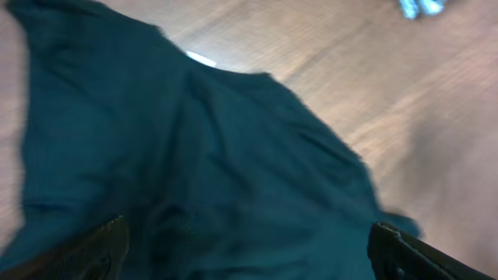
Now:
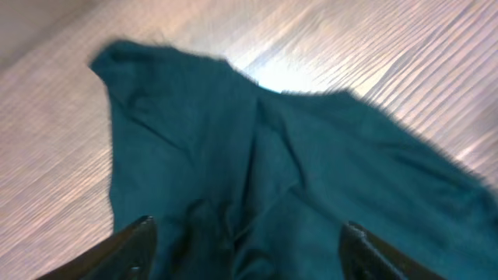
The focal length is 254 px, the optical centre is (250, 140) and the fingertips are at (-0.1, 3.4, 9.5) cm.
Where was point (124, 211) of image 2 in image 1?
[39, 166]
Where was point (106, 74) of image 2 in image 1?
[26, 16]
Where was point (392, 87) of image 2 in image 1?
[305, 78]
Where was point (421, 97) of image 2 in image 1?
[326, 90]
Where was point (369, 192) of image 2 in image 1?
[275, 162]
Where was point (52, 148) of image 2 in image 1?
out of view
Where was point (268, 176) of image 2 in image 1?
[190, 141]
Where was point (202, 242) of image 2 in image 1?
[122, 199]
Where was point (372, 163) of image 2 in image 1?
[281, 138]
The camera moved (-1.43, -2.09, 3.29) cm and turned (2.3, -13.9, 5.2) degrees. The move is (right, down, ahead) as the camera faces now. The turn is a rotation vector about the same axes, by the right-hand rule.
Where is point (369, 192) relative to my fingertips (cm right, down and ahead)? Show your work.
Same point in image 1: (275, 162)
Lens distortion: small
Corrected for the turn = (275, 162) rotated by (-2.3, 13.9, -5.2) degrees = (343, 168)
Shift in x = 343 - 369 = -26 px
Pixels from centre = 343 - 250 = 93 px
Depth = (focal length · move right - pixels from centre · move ahead) / shift = (254 · (-1.43) - 93 · 3.29) / (-26) = (-363.22 - 305.97) / (-26) = -669.19 / (-26) = 25.7 cm
Right of the camera ≈ 12.2 cm
Down from the camera ≈ 5.3 cm
From the fingertips = (right, down, depth) - fingertips = (12.2, 5.3, 25.7) - (-0.1, 3.4, 9.5) = (12.3, 1.9, 16.2) cm
Would the fingertips close on that exact spot? no
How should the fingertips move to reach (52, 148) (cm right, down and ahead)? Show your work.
Same point in image 1: out of view, so can't triangulate
Depth by eye ≈ 26.1 cm
Right of the camera ≈ -20.6 cm
Down from the camera ≈ 0.9 cm
From the fingertips = (right, down, depth) - fingertips = (-20.6, 0.9, 26.1) - (-0.1, 3.4, 9.5) = (-20.5, -2.5, 16.6) cm
Would the fingertips close on that exact spot? no
